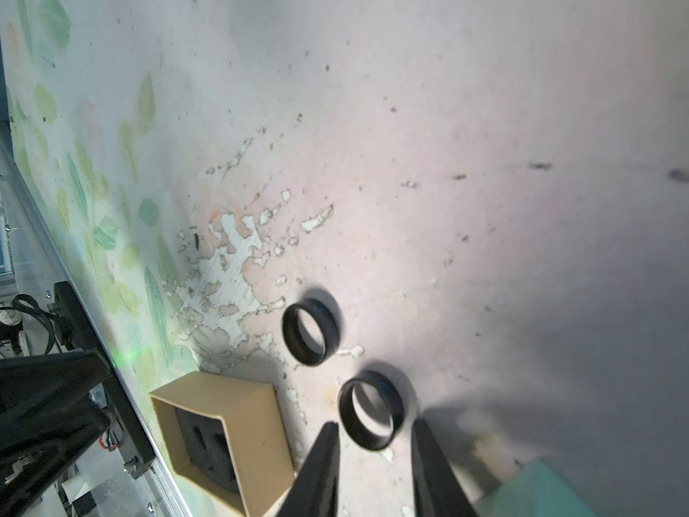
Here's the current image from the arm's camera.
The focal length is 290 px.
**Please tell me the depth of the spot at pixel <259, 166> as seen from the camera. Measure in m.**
That's 0.113 metres.

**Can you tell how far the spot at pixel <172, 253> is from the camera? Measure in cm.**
About 17.1 centimetres from the camera.

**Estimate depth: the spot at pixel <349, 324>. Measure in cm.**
Approximately 10.2 centimetres.

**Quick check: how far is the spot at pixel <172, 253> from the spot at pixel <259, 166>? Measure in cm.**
roughly 9.1 centimetres

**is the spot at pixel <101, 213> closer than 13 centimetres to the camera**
no

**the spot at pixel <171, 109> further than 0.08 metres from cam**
yes

